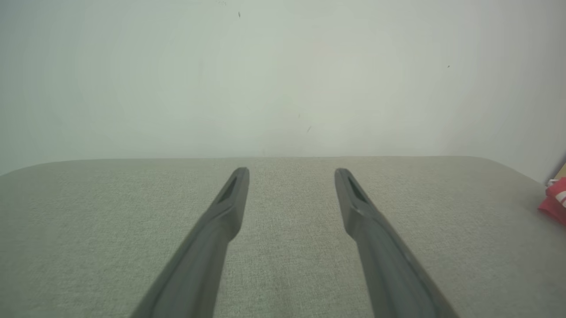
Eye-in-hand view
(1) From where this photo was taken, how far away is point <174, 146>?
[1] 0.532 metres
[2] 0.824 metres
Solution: 1
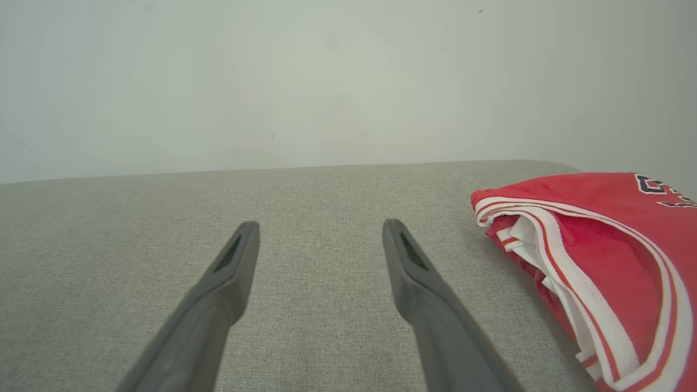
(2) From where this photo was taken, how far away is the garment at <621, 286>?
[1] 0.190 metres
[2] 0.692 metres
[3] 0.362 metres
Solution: 1
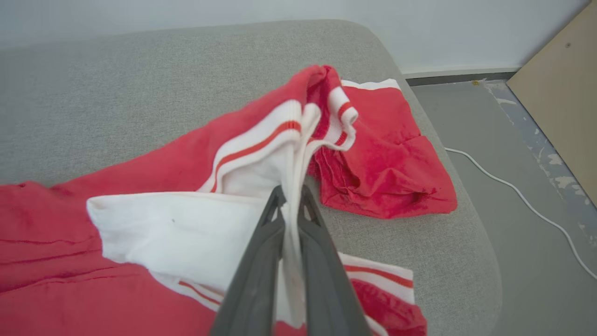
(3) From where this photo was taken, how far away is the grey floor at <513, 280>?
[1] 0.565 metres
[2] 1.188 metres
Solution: 1
